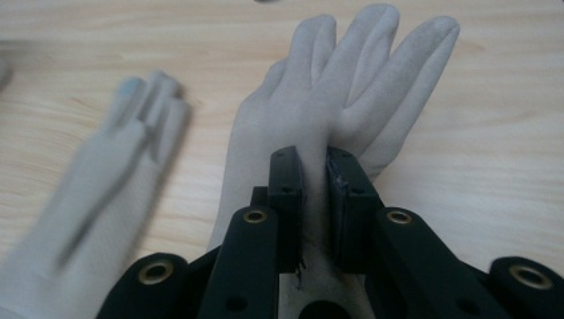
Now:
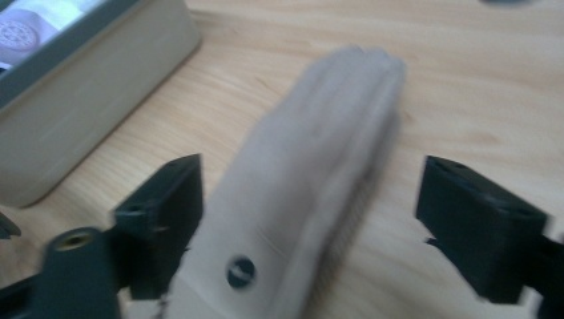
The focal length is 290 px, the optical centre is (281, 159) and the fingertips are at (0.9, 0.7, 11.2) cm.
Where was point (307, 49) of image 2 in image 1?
[119, 62]
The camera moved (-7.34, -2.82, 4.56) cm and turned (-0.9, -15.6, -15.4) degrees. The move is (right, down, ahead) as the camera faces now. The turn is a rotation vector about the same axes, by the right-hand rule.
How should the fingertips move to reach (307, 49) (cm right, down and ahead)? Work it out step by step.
Same point in image 1: (119, 62)
Lens distortion: small
Without the rotation = (119, 62) rotated by (0.9, 15.6, 15.4) degrees = (238, 40)
Disparity in x = 238 - 307 = -69 px
Pixels from centre = 238 - 281 = -43 px
Depth = (focal length * move right - pixels from centre * move ahead) / disparity = (290 * (-7.34) - (-43) * 4.56) / (-69) = (-2128.6 - (-196.08)) / (-69) = -1932.52 / (-69) = 28.0 cm
Right of the camera = (x - centre x) * depth / focal length = (307 - 281) * 28.0 / 290 = 2.5 cm
Down from the camera = (y - centre y) * depth / focal length = (49 - 159) * 28.0 / 290 = -10.6 cm
Offset = (right, down, depth) - fingertips = (2.5, -10.6, 28.0) - (0.9, 0.7, 11.2) = (1.6, -11.3, 16.8) cm
Between the fingers? no
